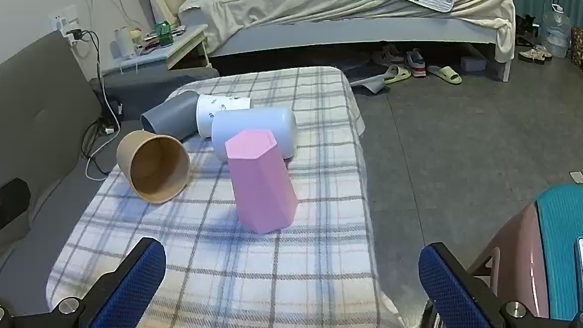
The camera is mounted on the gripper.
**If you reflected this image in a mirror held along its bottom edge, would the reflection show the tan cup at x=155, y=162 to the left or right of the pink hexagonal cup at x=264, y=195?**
Left.

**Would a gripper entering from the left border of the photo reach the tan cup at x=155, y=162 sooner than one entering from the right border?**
Yes.

